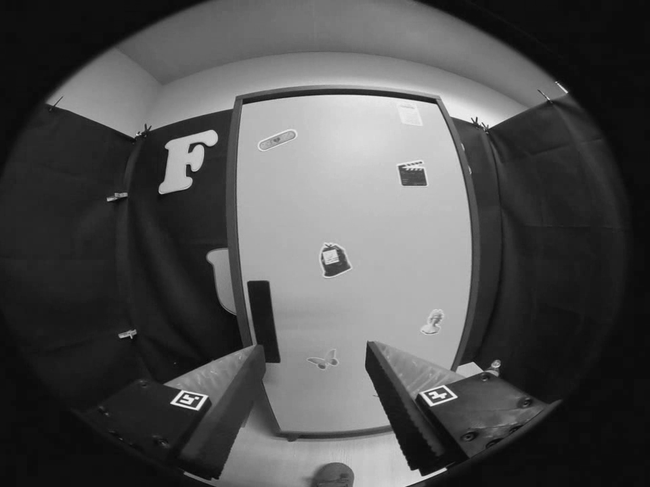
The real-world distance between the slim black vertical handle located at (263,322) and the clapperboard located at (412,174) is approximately 33.9 centimetres.
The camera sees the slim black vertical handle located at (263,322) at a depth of 30.7 centimetres.
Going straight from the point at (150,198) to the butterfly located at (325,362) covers 99.0 centimetres.
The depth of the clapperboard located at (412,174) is 30.0 centimetres.
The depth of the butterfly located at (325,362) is 31.0 centimetres.
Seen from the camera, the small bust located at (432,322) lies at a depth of 30.4 centimetres.
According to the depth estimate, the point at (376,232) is 30.2 centimetres from the camera.
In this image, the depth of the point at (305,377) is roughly 31.3 centimetres.
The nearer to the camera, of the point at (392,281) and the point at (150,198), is the point at (392,281).
